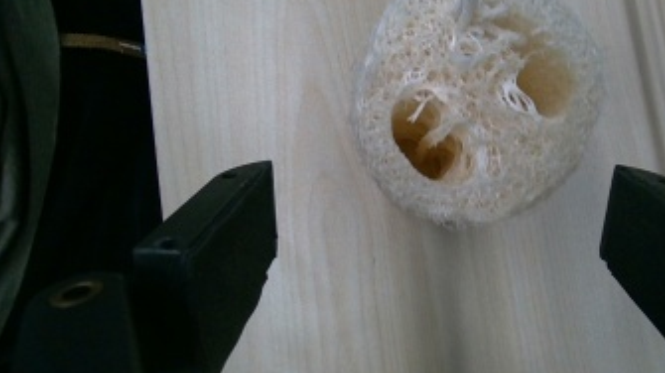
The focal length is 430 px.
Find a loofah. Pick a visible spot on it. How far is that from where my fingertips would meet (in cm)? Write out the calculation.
Where the fingertips would meet: pixel (430, 185), depth ~ 11.2 cm
Loofah: pixel (479, 133), depth ~ 10.2 cm
Ahead = object depth - fingertip depth = 10.2 - 11.2 = -1.0 cm
Right of the fingertips ~ 1.1 cm
Down from the fingertips ~ -1.3 cm
Straight-line distance = sqrt(ahead**2 + right**2 + down**2) = sqrt((-1.0)**2 + 1.1**2 + (-1.3)**2) = 2.0 cm
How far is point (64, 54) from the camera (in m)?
0.283
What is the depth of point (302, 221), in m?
0.177
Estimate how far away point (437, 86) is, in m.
0.103
